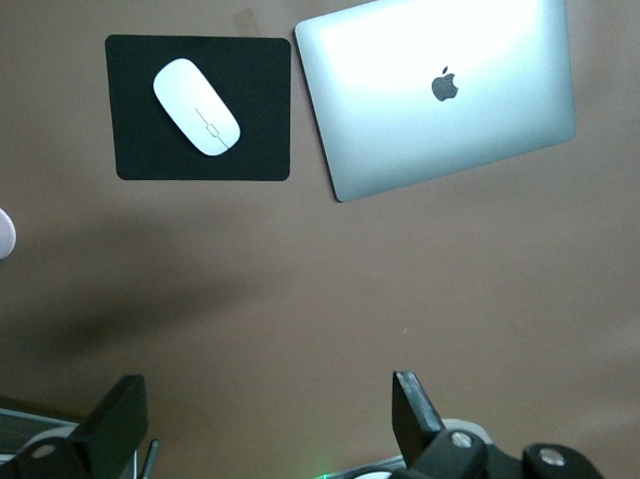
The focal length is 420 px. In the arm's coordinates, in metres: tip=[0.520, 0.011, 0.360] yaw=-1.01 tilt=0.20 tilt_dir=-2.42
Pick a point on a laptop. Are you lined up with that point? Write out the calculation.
Laptop: pixel (437, 80)
Where the gripper would land: (279, 193)
Error right in the image ≈ 0.187 m
Error up in the image ≈ 0.128 m
Image right, in the arm's axes = (cos(yaw), sin(yaw)) = (cos(-1.01), sin(-1.01)) = (0.532, -0.847)
Image up, in the arm's axes = (-sin(yaw), cos(yaw)) = (0.847, 0.532)
Move = error right · image right + error up · image up = 0.187 · (0.532, -0.847) + 0.128 · (0.847, 0.532) = (0.208, -0.090) m
New position = tip + move = (0.520, 0.011) + (0.208, -0.090) = (0.728, -0.079) m
Length of the move = √(0.208² + (-0.090)²) = 0.227 m
Lined up (within 0.02 m)? 0.227 ≥ 0.02, so no
